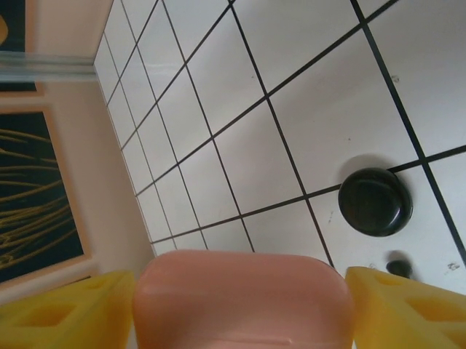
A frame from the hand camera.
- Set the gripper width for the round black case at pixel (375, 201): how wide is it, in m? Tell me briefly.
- Best guess: 0.049 metres.
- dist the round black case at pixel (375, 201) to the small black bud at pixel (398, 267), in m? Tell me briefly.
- About 0.054 metres.
